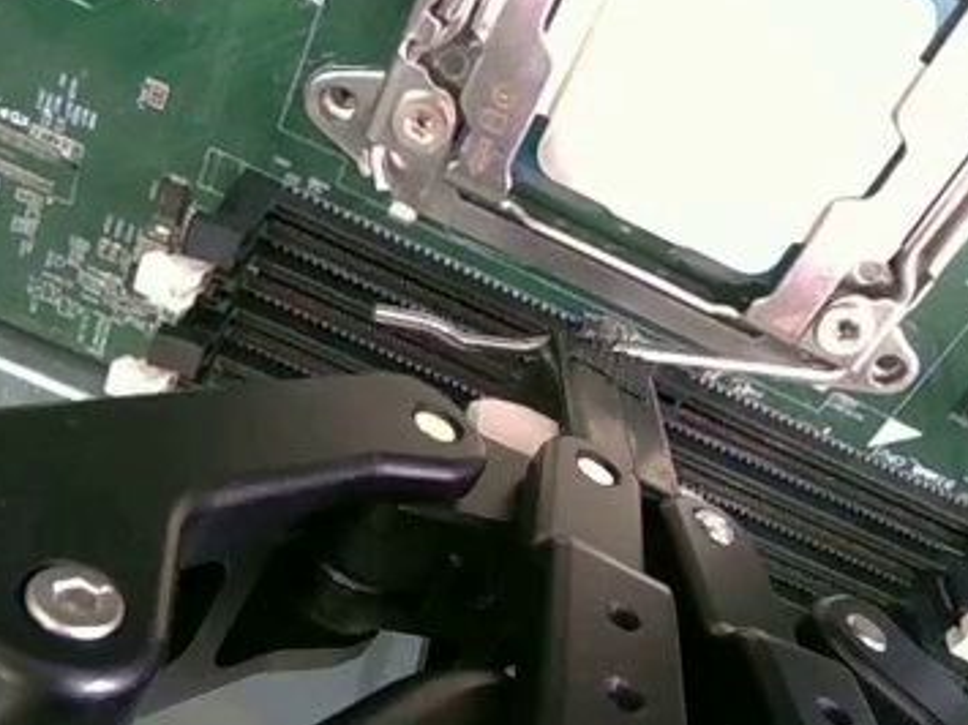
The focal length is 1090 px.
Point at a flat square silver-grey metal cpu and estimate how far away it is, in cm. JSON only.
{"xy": [753, 69], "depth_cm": 14.0}
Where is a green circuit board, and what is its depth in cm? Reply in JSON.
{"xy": [44, 1], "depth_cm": 15.2}
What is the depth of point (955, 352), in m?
0.169
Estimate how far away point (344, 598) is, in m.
0.113
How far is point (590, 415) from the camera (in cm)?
14.0
